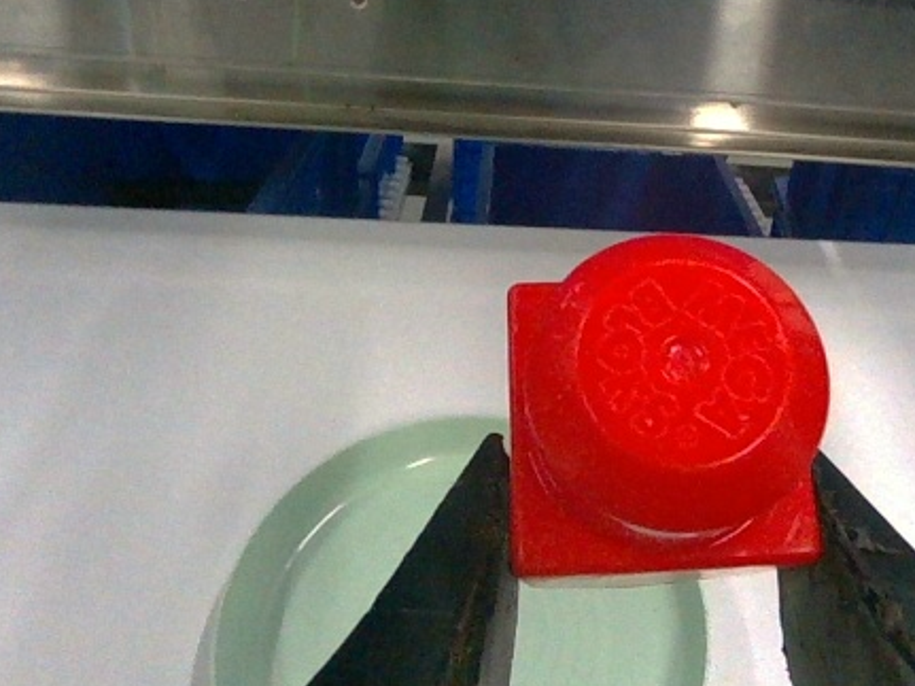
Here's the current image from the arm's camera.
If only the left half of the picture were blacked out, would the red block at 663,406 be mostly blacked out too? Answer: No.
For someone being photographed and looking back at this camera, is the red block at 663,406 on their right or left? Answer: Left.
